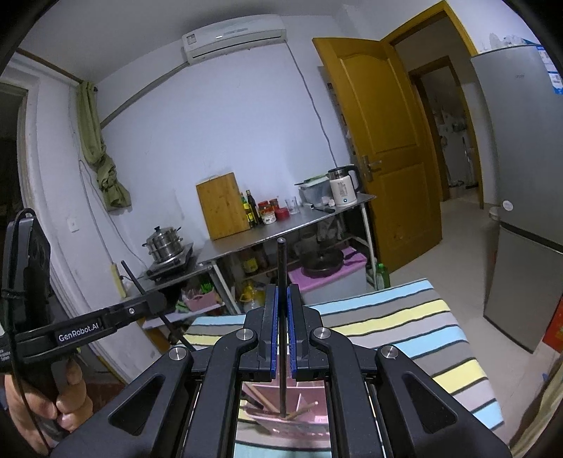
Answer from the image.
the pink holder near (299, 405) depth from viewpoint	22.0 cm
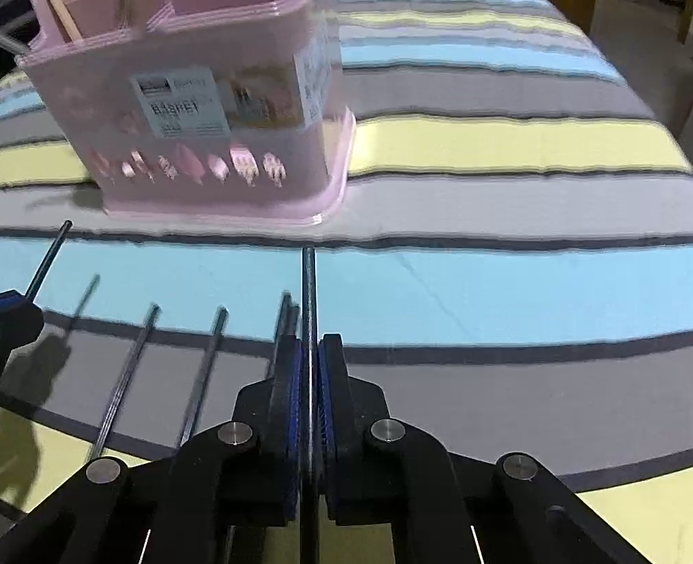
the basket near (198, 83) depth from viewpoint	14.3 cm
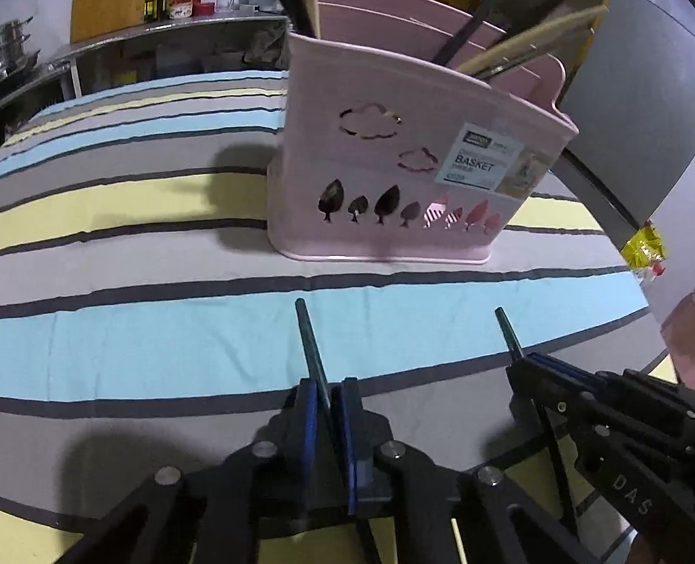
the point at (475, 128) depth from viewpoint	11.5 cm
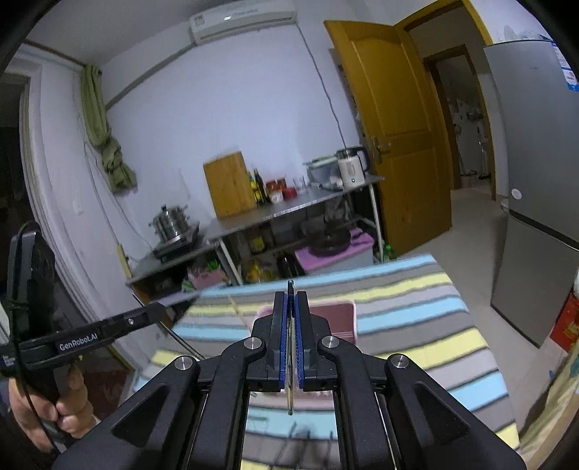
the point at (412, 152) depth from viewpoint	141.2 cm
